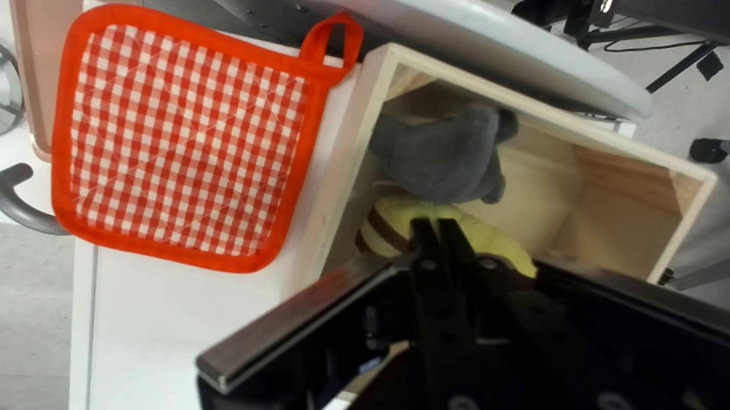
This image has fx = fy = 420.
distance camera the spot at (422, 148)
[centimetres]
Roughly 15.8cm
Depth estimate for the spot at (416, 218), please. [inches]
Roughly 6.6in
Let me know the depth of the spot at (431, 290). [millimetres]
Roughly 106mm
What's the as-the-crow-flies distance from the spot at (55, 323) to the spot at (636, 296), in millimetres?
Roughly 1366mm
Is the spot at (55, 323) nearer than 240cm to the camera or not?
Yes
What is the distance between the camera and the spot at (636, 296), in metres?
Roughly 0.101m
